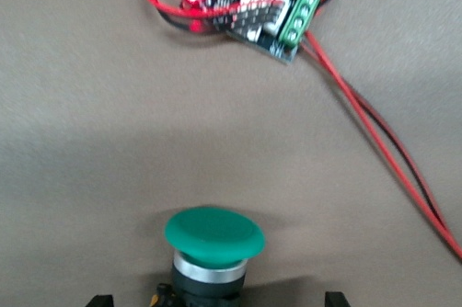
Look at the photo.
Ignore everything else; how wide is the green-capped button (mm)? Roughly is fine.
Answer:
37 mm.
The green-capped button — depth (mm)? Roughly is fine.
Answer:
133 mm.
